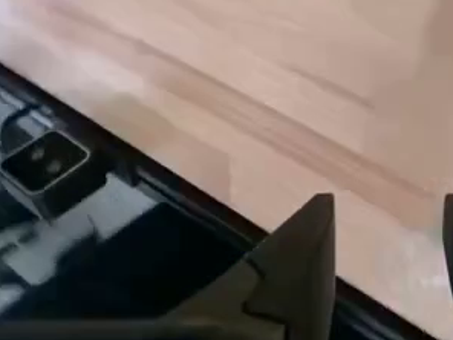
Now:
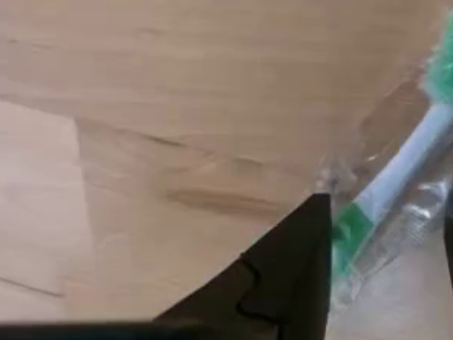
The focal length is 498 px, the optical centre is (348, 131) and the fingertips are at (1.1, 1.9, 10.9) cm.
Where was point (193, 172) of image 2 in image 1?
out of view
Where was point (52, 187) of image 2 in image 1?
[400, 2]
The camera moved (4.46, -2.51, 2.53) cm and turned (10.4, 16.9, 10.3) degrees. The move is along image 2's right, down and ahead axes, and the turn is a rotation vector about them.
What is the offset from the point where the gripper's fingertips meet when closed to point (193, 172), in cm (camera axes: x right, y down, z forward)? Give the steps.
Same point in image 1: out of view, so can't triangulate
Depth by eye ~ 11.8 cm
Right of the camera = (x - centre x) * depth / focal length = (193 - 348) * 11.8 / 498 = -3.7 cm
Down from the camera = (y - centre y) * depth / focal length = (172 - 131) * 11.8 / 498 = 1.0 cm
Offset = (right, down, depth) - fingertips = (-3.7, 1.0, 11.8) - (1.1, 1.9, 10.9) = (-4.8, -0.9, 0.9) cm
Is that point where the fingertips would close? maybe
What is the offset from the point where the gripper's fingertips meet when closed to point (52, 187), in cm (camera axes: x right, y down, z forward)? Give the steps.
Same point in image 1: (400, 2)
Lens distortion: small
Without the rotation = (400, 2) rotated by (-10.4, -16.9, -10.3) degrees = (237, 100)
Shift in x = 237 - 52 = 185 px
Pixels from centre = 237 - 348 = -111 px
Depth = (focal length * move right - pixels from centre * move ahead) / shift = (498 * 4.46 - (-111) * 2.53) / 185 = (2221.08 - (-280.83)) / 185 = 2501.91 / 185 = 13.5 cm
Right of the camera = (x - centre x) * depth / focal length = (52 - 348) * 13.5 / 498 = -8.0 cm
Down from the camera = (y - centre y) * depth / focal length = (187 - 131) * 13.5 / 498 = 1.5 cm
Offset = (right, down, depth) - fingertips = (-8.0, 1.5, 13.5) - (1.1, 1.9, 10.9) = (-9.1, -0.4, 2.6) cm
Is that point where the fingertips would close? no
